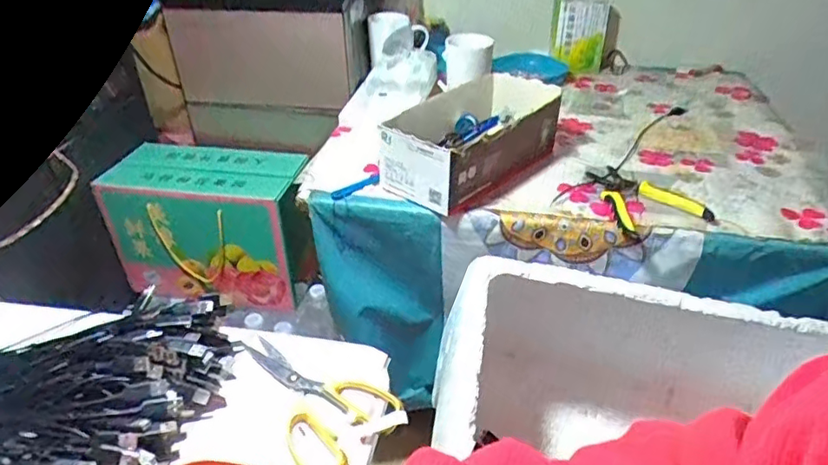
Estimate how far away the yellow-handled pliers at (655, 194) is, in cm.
75.9
